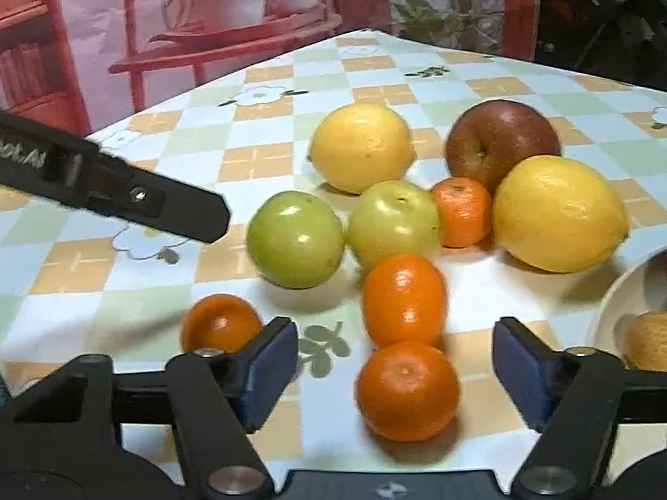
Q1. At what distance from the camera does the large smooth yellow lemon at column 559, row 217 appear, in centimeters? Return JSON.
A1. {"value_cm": 23.0}

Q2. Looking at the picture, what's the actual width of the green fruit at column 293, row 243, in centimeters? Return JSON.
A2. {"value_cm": 4.6}

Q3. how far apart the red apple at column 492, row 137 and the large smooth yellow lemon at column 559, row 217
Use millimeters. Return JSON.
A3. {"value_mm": 68}

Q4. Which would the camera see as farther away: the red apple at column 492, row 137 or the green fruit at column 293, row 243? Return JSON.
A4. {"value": "red apple"}

